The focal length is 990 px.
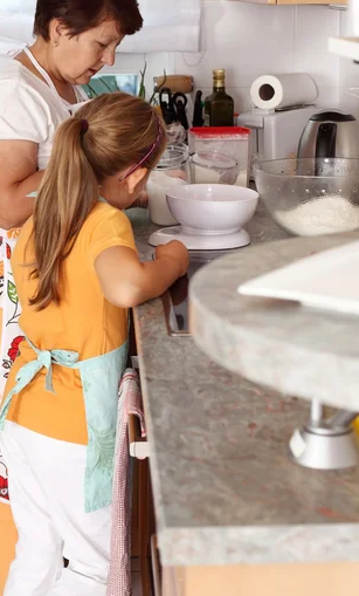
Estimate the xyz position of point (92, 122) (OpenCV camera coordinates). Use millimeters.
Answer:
(-153, -311, 1749)

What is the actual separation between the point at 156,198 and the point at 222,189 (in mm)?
167

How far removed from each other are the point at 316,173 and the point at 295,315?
1.36 meters

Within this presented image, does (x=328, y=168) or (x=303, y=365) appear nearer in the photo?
(x=303, y=365)

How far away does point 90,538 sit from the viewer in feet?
6.13

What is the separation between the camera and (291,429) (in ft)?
3.65

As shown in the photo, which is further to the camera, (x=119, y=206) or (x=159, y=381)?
(x=119, y=206)

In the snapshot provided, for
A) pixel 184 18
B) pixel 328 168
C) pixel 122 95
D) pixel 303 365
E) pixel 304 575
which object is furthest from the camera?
pixel 184 18

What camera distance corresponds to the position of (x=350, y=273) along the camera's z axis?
0.92m

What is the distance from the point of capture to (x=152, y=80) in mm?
3170

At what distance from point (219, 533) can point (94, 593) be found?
3.46 feet

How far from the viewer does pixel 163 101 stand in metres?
3.04

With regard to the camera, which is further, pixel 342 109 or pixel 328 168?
pixel 342 109

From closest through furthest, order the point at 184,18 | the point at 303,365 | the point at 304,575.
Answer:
the point at 303,365
the point at 304,575
the point at 184,18

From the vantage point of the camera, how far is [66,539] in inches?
74.3

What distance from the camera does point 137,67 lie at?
10.3ft

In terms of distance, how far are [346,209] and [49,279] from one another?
63cm

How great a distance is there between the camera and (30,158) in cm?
195

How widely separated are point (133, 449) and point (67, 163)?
1.69ft

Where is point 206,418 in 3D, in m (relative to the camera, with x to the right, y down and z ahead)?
(0.03, 0.14, 1.16)

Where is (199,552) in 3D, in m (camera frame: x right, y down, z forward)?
(0.02, 0.24, 0.92)

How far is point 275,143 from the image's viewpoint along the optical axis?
2.83 metres

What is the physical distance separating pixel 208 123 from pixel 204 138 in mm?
529
